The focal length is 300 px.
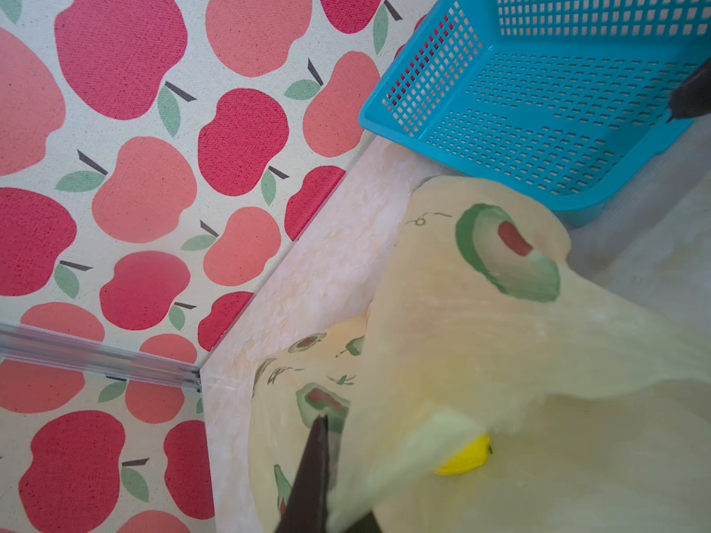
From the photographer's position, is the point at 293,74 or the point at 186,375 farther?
the point at 186,375

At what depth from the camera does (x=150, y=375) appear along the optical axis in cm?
62.6

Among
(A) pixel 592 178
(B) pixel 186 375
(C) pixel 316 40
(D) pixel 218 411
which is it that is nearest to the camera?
(A) pixel 592 178

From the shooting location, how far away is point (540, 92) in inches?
15.88

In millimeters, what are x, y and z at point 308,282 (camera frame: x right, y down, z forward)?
(-89, 27, 548)

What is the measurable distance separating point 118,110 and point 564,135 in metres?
0.601

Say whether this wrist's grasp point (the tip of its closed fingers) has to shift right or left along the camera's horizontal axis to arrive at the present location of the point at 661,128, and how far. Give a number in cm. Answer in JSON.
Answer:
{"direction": "right", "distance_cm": 21.4}

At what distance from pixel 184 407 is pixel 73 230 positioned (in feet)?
1.345

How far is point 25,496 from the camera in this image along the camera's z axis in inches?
14.51

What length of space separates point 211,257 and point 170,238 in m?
0.084

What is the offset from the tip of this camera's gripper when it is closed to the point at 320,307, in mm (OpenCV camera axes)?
(-52, 15, 410)

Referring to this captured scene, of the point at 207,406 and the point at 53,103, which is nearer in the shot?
the point at 53,103

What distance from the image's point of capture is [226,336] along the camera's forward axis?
68.9cm

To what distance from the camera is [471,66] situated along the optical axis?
48.6cm

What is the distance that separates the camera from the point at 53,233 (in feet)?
1.459

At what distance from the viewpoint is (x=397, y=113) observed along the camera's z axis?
0.476 m

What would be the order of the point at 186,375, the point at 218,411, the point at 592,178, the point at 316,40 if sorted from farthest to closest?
the point at 186,375 → the point at 218,411 → the point at 316,40 → the point at 592,178

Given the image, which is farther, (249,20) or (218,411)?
(218,411)

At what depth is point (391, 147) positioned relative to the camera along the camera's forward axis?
0.547 m

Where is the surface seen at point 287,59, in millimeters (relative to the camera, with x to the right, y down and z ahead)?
(-116, -328, 491)

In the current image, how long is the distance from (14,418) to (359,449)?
64.8 cm

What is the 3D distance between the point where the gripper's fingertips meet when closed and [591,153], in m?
0.388

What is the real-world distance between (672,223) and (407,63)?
0.360m

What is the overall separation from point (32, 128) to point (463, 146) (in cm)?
61.2

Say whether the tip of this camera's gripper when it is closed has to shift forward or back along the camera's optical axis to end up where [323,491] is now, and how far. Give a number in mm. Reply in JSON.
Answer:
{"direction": "back", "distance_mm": 29}

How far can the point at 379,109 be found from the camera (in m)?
0.462

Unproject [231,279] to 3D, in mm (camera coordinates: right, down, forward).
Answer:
(-275, 26, 639)
